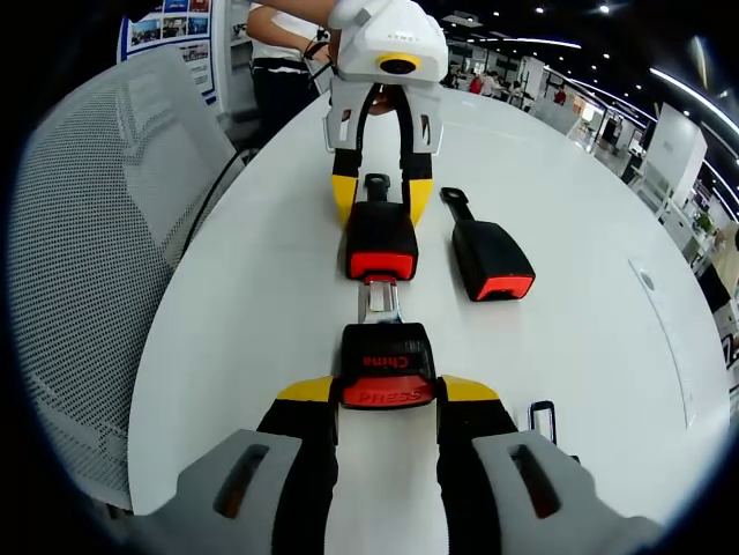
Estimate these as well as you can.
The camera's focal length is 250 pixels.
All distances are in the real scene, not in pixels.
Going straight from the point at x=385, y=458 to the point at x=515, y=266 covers one hundred fifty-two millimetres.
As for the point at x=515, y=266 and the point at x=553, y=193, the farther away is the point at x=553, y=193.
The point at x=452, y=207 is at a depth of two hundred forty-nine millimetres.
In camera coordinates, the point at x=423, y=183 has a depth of one hundred ninety-four millimetres.
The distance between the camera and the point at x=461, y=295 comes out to one hundred eighty millimetres.
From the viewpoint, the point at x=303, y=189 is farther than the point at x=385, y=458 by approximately one hundred fifty-nine millimetres.
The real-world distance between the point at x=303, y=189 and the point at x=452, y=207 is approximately one hundred seventy millimetres.
